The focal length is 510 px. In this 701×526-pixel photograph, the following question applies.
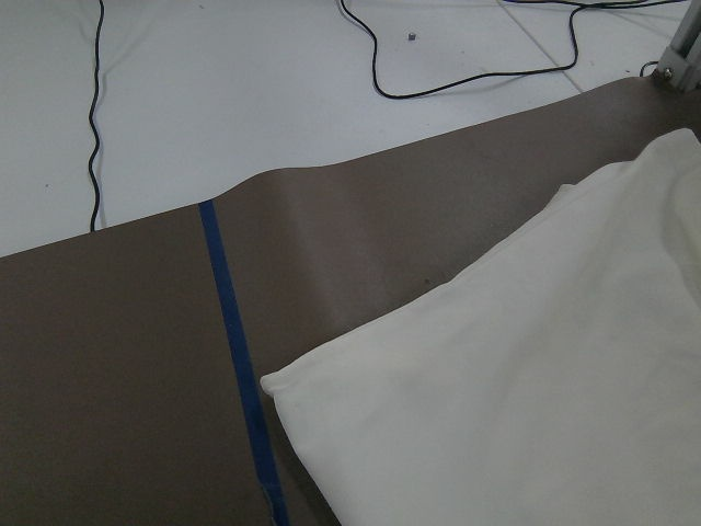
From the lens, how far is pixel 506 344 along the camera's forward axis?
0.29 metres

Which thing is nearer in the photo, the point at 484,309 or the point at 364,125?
the point at 484,309

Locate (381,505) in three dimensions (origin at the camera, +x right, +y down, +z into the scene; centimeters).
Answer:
(1.5, 11.7, 24.8)

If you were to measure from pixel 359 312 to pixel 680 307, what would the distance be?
188 mm

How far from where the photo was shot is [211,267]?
331 millimetres

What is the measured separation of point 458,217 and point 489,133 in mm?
86

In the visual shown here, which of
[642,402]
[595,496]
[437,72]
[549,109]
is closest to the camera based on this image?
[595,496]

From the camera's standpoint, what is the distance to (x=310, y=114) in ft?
1.87

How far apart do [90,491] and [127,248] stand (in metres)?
0.15

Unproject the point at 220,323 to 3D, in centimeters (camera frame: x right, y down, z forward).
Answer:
(-7.9, 3.5, 30.8)

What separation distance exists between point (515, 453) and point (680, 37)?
12.95 inches

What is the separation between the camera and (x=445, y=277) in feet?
1.04

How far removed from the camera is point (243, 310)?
12.28 inches

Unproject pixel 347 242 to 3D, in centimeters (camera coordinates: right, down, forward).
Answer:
(-0.2, -1.5, 33.6)

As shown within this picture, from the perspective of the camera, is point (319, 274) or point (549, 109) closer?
point (319, 274)

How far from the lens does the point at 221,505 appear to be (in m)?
0.25

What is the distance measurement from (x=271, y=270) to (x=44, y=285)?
0.15 m

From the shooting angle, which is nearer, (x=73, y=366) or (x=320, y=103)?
(x=73, y=366)

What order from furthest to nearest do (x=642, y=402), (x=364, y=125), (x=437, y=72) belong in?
(x=437, y=72) → (x=364, y=125) → (x=642, y=402)

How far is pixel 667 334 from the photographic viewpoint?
0.29m

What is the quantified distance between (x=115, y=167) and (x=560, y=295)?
0.46 m

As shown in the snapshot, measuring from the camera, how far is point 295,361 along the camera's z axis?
0.29 metres

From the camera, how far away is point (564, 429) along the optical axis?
0.26 m
